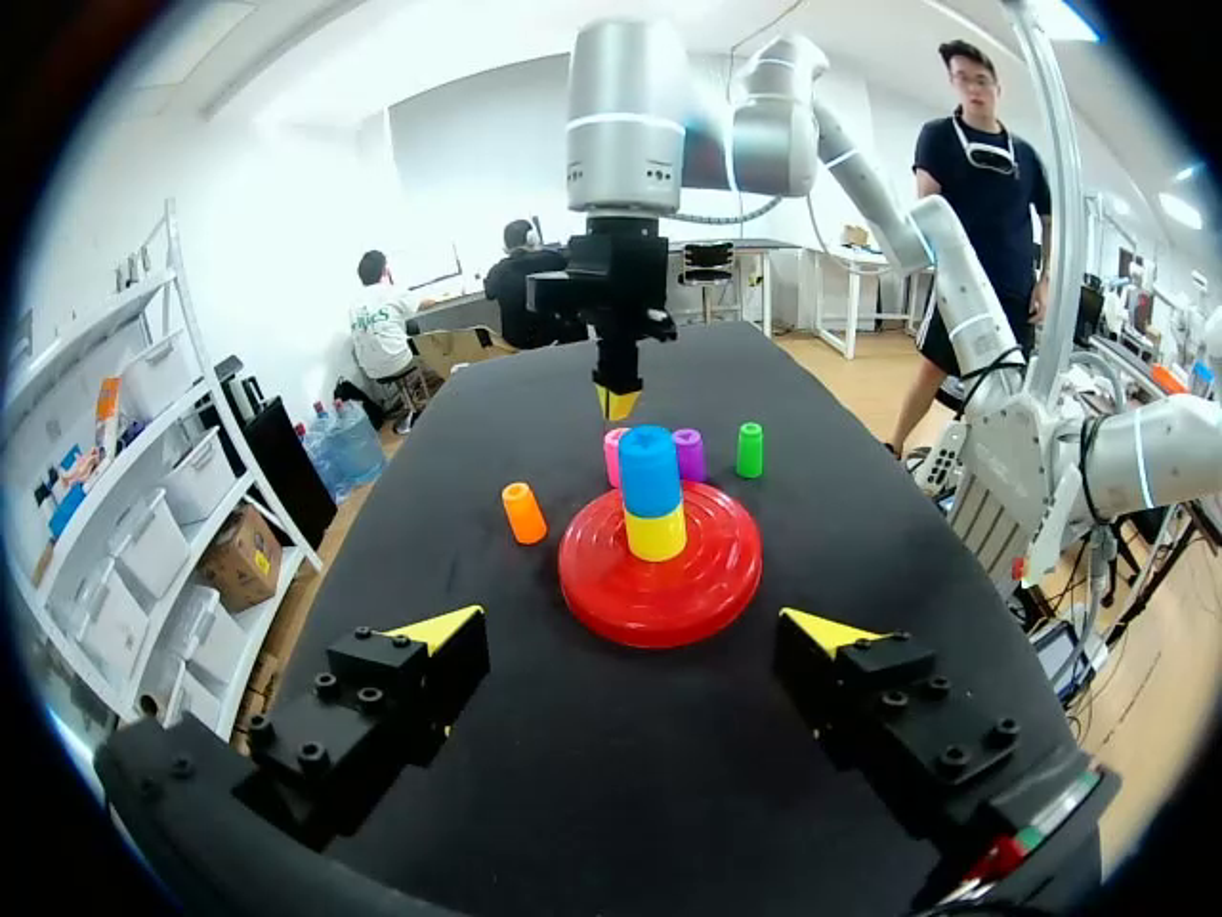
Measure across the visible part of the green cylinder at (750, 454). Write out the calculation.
Actual span ≈ 5.8 cm
Edge pixels: (750, 423), (750, 478)
Apparent span = 478 − 423 = 55 px
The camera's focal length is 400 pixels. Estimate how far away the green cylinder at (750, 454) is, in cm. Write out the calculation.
Depth = focal length × actual span / apparent span = 400 × 5.8 / 55 = 42.2 cm
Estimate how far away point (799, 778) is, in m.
0.171
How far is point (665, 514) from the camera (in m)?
0.284
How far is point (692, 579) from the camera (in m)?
0.288
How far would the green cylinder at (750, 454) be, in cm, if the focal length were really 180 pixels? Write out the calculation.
Depth = focal length × actual span / apparent span = 180 × 5.8 / 55 = 19.0 cm
